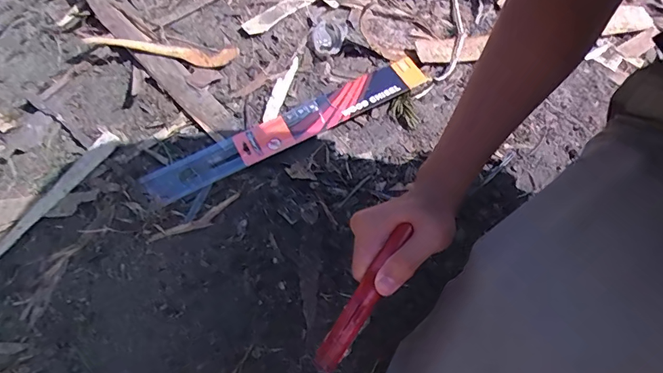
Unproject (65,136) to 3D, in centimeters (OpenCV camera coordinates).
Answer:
(-43.6, -8.1, 73.9)

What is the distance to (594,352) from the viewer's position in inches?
11.01

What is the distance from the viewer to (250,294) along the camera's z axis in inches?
23.57

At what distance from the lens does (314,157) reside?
2.236 ft

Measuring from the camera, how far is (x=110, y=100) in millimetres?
754

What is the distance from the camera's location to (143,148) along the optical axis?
2.363ft

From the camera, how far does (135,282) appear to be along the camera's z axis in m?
0.619

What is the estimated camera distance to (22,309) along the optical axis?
0.612 meters

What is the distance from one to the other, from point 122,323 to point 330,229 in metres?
0.306

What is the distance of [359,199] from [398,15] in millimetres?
395

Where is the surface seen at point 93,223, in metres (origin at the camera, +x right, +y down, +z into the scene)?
(-0.357, 0.056, 0.670)

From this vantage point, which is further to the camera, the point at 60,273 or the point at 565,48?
the point at 60,273

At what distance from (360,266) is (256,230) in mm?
315

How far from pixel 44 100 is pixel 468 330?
777 millimetres

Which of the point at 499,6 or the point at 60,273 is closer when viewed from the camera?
the point at 60,273

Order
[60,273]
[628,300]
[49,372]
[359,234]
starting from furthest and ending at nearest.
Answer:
1. [60,273]
2. [49,372]
3. [359,234]
4. [628,300]

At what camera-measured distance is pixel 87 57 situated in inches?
30.50

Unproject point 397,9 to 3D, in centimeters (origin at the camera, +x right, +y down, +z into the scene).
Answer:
(12.8, -34.0, 83.2)

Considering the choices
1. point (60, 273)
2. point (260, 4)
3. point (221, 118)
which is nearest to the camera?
point (60, 273)

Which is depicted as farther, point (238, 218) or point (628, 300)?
point (238, 218)

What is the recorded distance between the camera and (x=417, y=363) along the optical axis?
1.199 ft

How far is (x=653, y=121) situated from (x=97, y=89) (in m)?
0.794

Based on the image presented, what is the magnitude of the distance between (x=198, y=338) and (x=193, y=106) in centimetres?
37.1
